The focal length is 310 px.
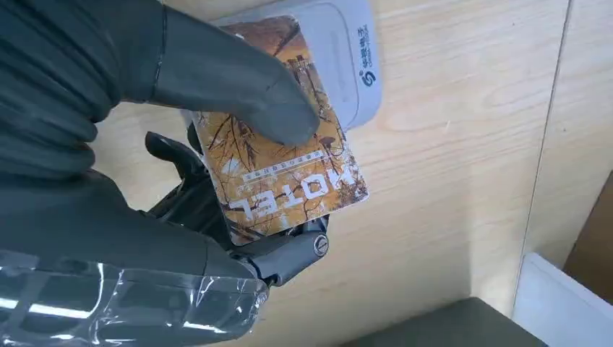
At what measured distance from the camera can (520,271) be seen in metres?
0.424

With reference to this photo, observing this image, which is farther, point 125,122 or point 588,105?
point 588,105

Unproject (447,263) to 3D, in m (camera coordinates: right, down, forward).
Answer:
(0.168, 0.105, 0.372)

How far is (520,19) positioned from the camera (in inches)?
9.55

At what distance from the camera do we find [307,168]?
0.414 feet

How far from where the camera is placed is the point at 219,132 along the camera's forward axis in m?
0.121

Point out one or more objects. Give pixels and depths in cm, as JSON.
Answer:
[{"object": "hotel card", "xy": [278, 162], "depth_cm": 12.4}, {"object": "white sensor", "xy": [340, 57], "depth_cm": 19.4}]

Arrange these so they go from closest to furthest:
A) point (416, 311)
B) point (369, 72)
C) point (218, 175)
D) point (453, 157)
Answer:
point (218, 175) → point (369, 72) → point (453, 157) → point (416, 311)

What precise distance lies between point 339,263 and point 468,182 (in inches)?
6.10

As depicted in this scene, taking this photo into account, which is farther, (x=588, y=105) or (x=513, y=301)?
(x=513, y=301)

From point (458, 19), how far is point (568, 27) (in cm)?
11.2

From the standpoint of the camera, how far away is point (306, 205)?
0.411 ft

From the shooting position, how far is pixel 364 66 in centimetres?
20.0

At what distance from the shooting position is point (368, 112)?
21.4cm

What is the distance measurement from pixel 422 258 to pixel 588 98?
23.1 cm

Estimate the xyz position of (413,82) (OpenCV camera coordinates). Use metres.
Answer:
(0.082, -0.073, 0.242)

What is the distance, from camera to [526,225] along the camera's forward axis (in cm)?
38.3

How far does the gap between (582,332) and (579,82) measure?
26.2 cm
